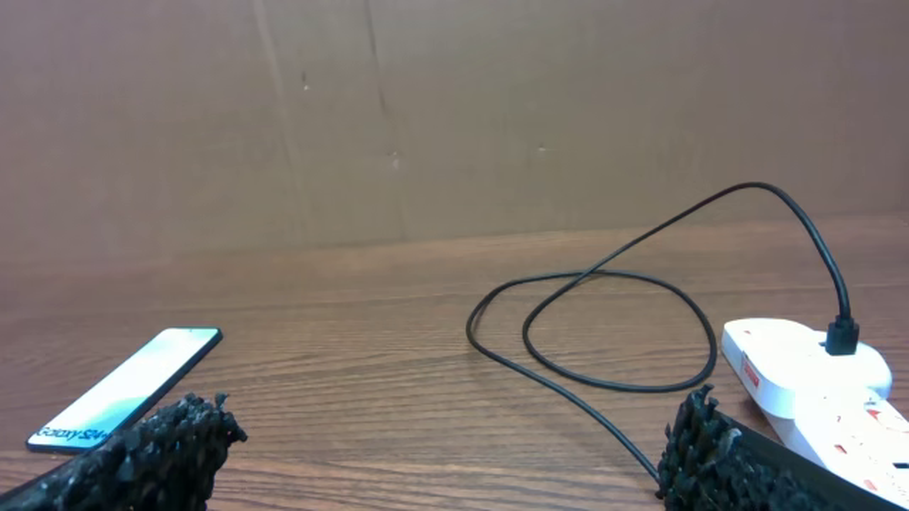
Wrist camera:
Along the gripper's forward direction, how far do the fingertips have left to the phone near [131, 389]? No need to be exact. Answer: 25 centimetres.
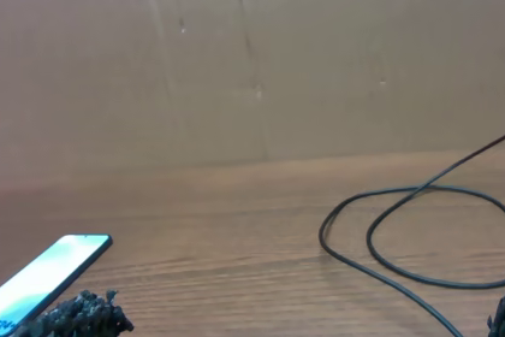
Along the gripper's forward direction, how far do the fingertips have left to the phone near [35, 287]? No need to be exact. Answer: 25 centimetres.
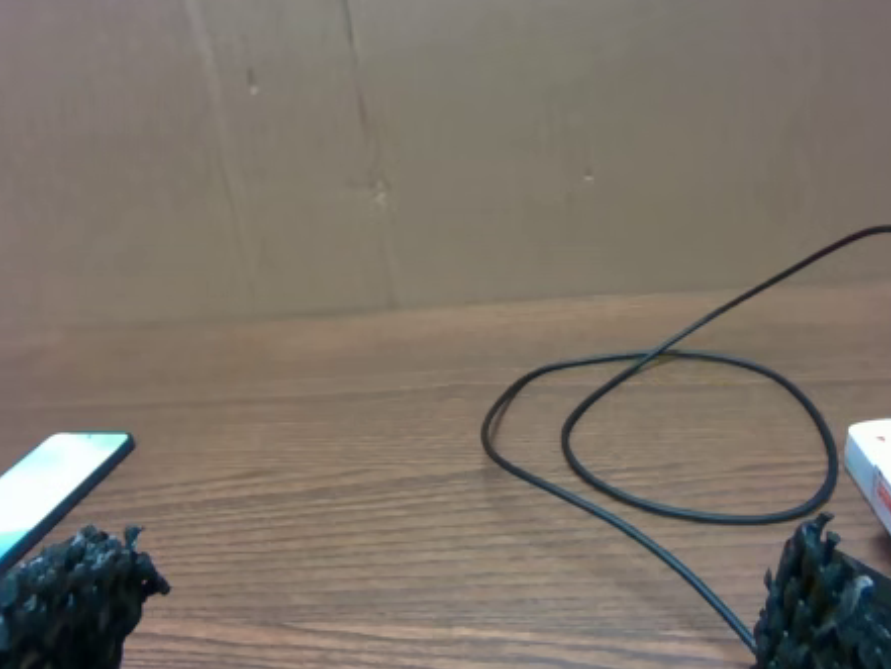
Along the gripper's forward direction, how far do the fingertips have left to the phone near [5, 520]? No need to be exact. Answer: 25 centimetres.
